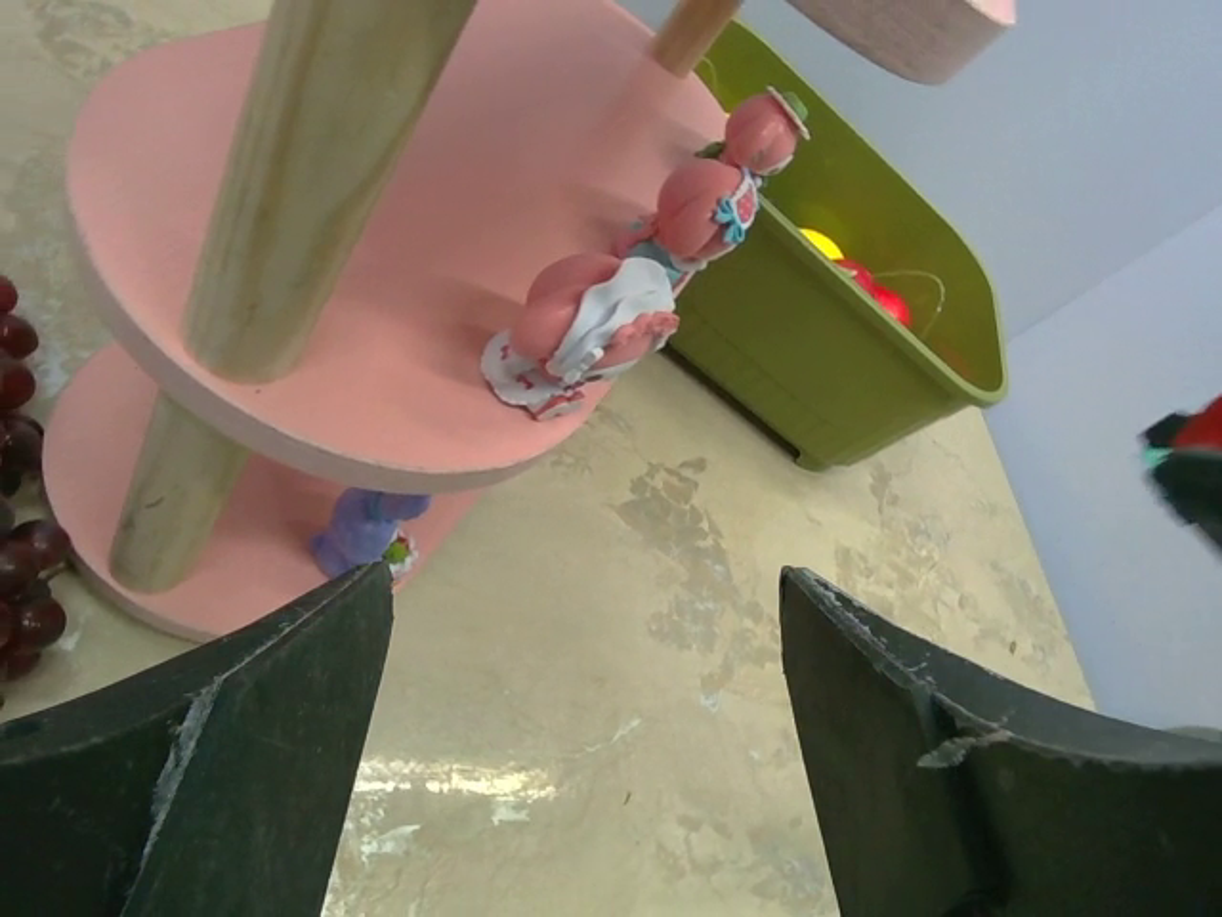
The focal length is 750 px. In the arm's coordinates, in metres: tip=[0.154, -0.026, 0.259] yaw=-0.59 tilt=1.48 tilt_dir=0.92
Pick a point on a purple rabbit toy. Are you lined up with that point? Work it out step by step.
Purple rabbit toy: at (363, 535)
Going straight down, the gripper lands at: (273, 808)
Error right in the image ~ -0.005 m (as if seen from straight overhead; perspective puts the point's pixel right of the landing spot)
Error up in the image ~ 0.096 m
Image right, in the arm's axes = (cos(yaw), sin(yaw)) = (cos(-0.59), sin(-0.59)) = (0.831, -0.556)
Image up, in the arm's axes = (-sin(yaw), cos(yaw)) = (0.556, 0.831)
Move = error right * image right + error up * image up = -0.005 * (0.831, -0.556) + 0.096 * (0.556, 0.831) = (0.049, 0.083) m
New position = tip + move = (0.154, -0.026) + (0.049, 0.083) = (0.203, 0.057) m
Distance to move = sqrt(0.049**2 + 0.083**2) = 0.096 m
Lined up (within 0.02 m)? 0.096 >= 0.02, so no
